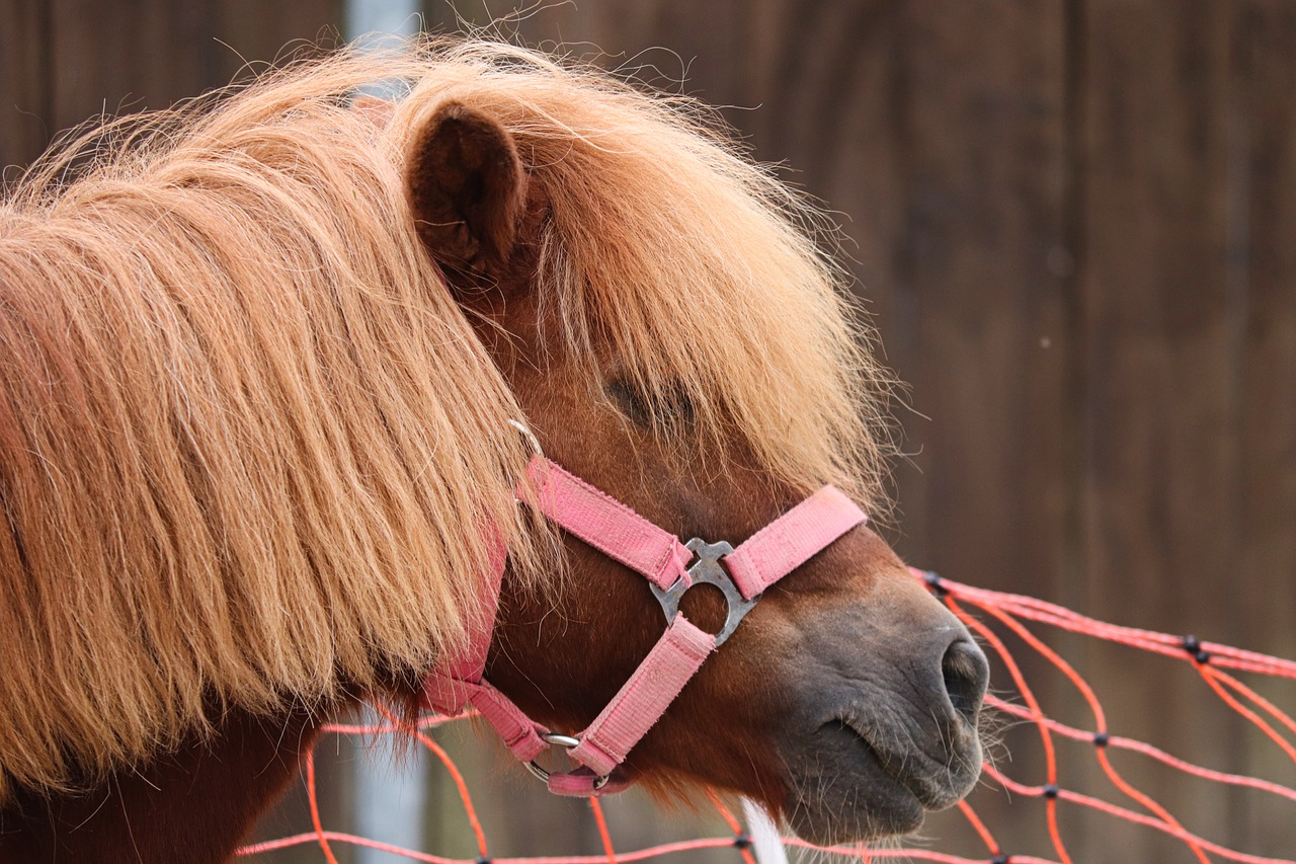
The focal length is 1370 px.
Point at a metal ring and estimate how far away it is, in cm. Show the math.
Pixel: (567, 747)
Opposite edges: (541, 739), (610, 779)
Span in pixels = √((610 - 541)² + (779 - 739)²) = 80 px
Actual span ≈ 3.6 cm
Distance from the camera = focal length · actual span / span in pixels = 1370 · 3.6 / 80 = 61.6 cm
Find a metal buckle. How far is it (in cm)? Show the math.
Pixel: (707, 577)
Opposite edges: (684, 544), (741, 618)
Span in pixels = √((741 - 684)² + (618 - 544)²) = 93 px
Actual span ≈ 4.1 cm
Distance from the camera = focal length · actual span / span in pixels = 1370 · 4.1 / 93 = 60.4 cm
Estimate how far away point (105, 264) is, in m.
0.555
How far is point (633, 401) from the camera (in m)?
0.606
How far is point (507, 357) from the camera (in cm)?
60.3
